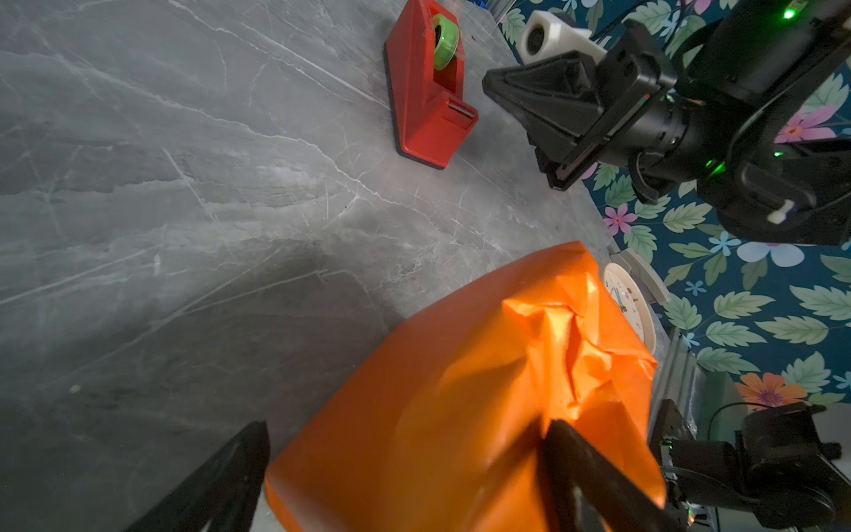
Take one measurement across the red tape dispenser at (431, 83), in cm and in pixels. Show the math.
True size ≈ 7.8 cm
Edge pixels: (389, 89), (463, 79)
Apparent size = √((463 − 389)² + (89 − 79)²) = 75 px
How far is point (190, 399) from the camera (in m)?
0.150
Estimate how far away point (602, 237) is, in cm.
54.6
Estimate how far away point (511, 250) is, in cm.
35.8
